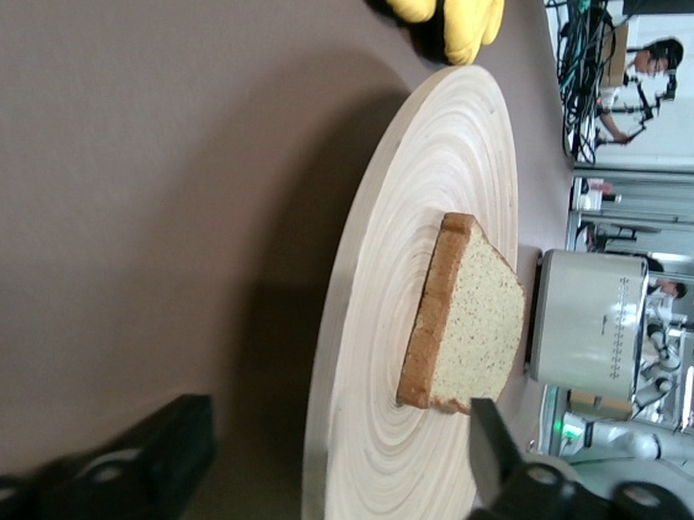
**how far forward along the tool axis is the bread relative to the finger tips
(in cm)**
12.2

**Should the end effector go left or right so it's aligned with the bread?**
right

